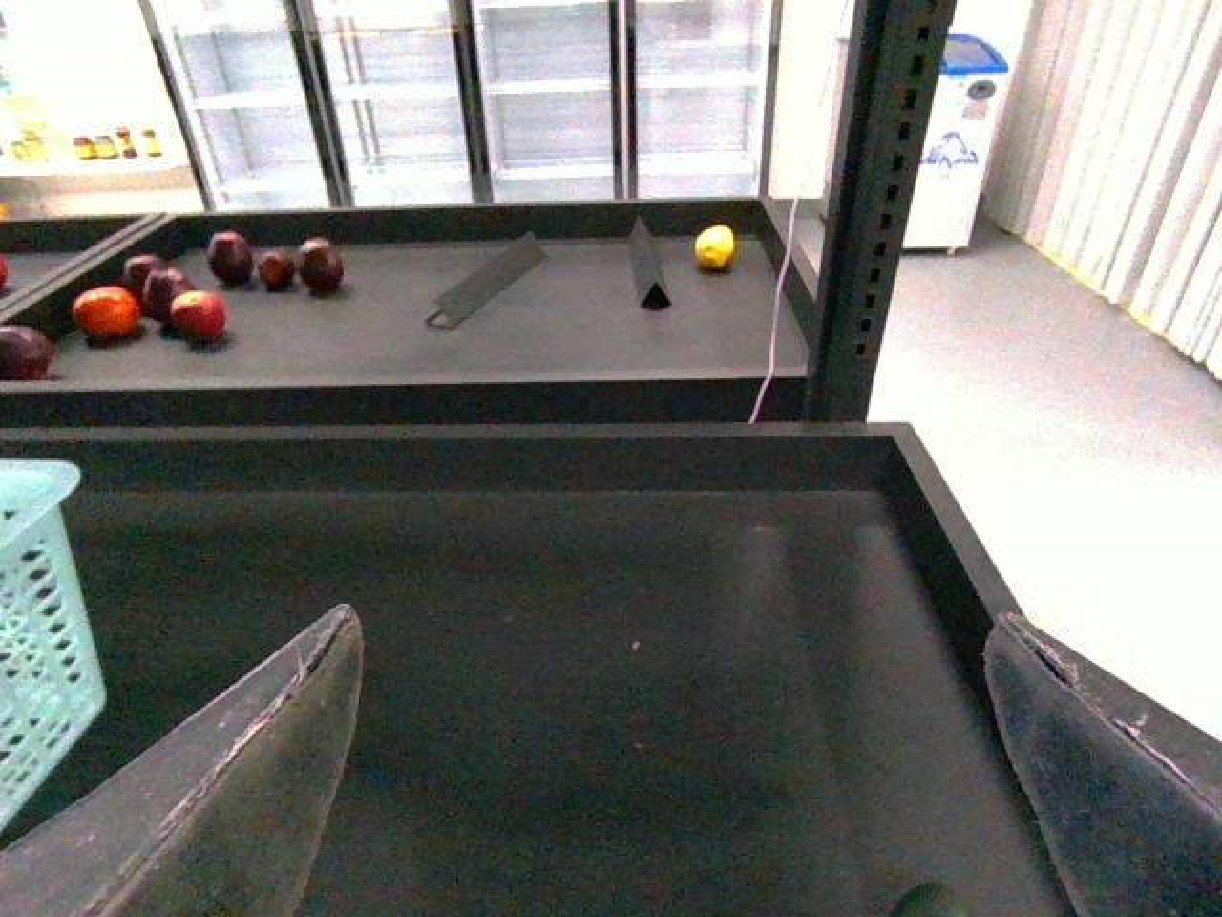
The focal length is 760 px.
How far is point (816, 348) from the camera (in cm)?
79.2
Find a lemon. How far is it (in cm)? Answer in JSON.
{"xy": [715, 243], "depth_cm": 132.1}
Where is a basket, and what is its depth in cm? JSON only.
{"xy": [52, 696], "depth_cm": 49.6}
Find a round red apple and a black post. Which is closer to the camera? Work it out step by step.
Round red apple: pixel (197, 310), depth: about 113.8 cm
Black post: pixel (898, 42), depth: about 59.2 cm
Compare the depths: 59.2 < 113.8
Closer to the camera: black post
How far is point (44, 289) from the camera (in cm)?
117.6
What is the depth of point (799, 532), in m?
0.75
